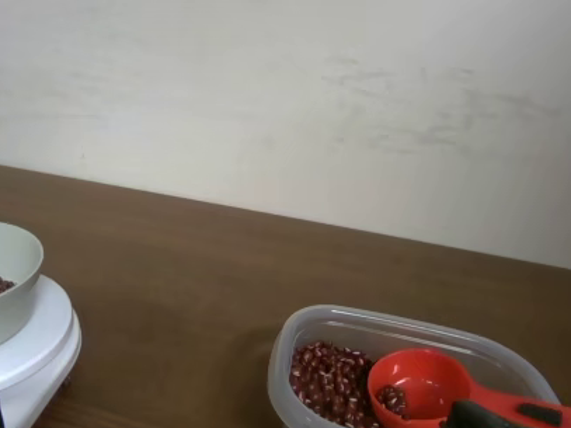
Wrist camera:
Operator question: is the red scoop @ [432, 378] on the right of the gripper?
Yes
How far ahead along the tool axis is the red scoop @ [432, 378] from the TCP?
16.3 centimetres
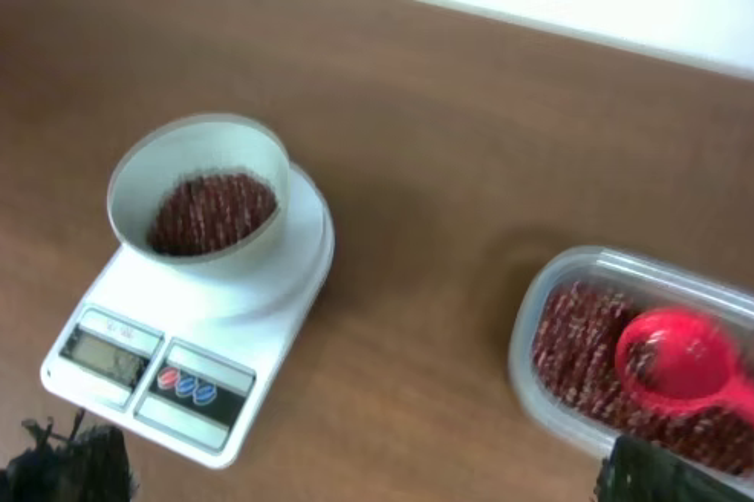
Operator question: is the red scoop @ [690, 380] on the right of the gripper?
Yes
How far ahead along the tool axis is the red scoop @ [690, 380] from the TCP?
16.7 centimetres
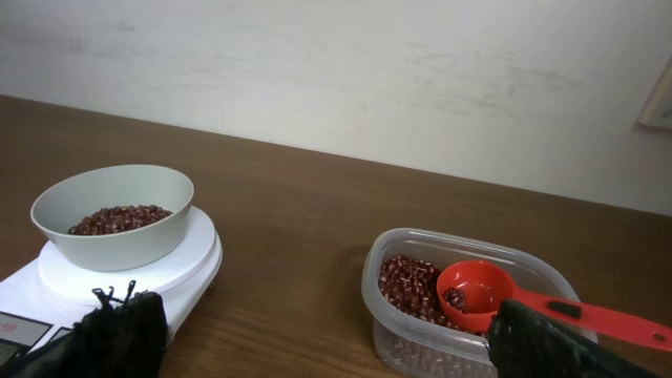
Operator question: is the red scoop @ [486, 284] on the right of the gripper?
Yes
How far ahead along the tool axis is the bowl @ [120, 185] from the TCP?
23.7 centimetres
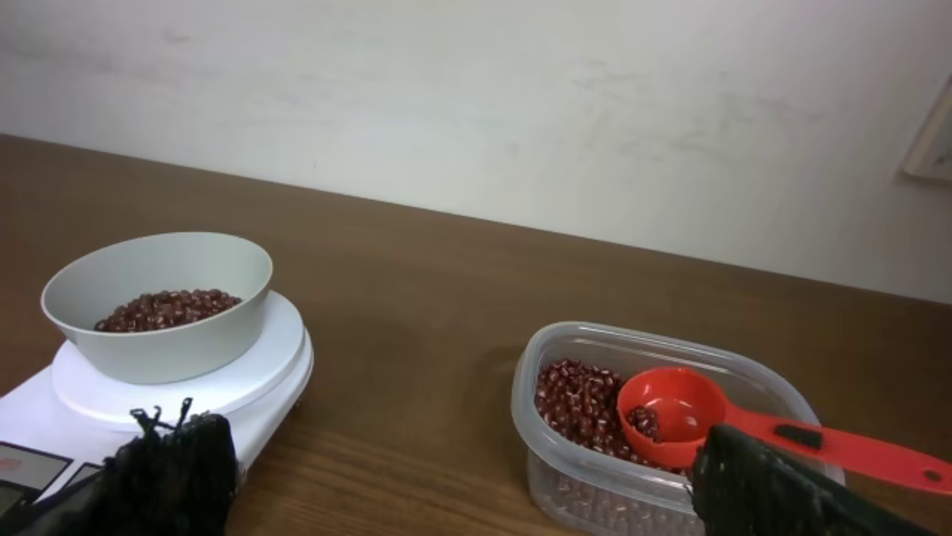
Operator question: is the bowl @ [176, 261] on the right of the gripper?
No
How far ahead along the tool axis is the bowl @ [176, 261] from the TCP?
23.9 centimetres
